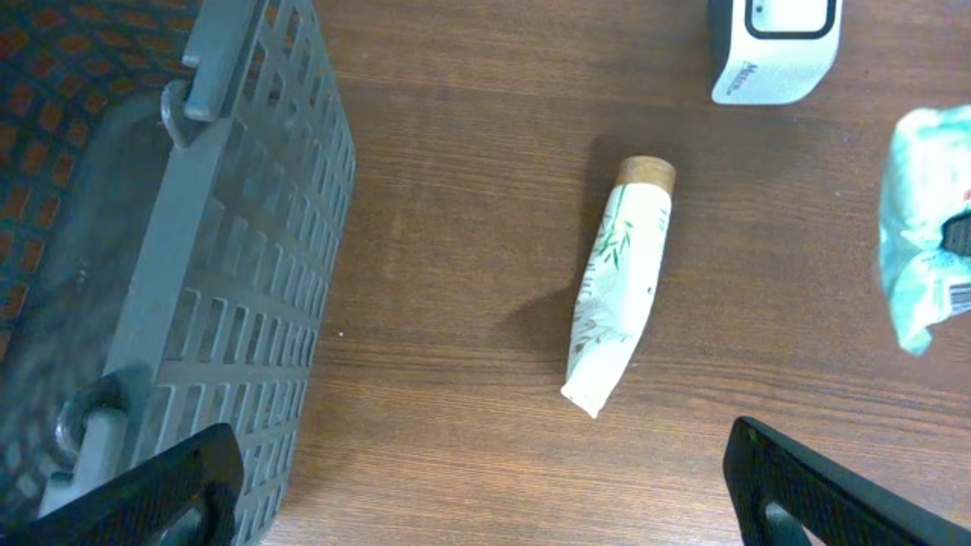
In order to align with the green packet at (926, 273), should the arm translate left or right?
Right
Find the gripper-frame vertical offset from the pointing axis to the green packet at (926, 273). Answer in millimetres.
Down 43 mm
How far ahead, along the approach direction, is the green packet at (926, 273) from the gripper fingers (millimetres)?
~166 mm
